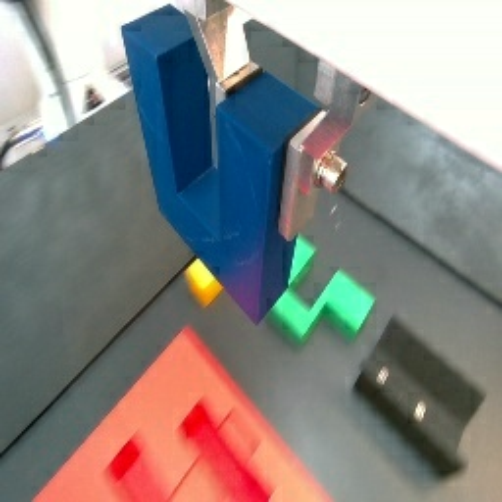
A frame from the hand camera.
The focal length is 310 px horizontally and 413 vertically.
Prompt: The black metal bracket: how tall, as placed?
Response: 0.049 metres

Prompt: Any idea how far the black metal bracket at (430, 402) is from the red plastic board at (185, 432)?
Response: 0.301 metres

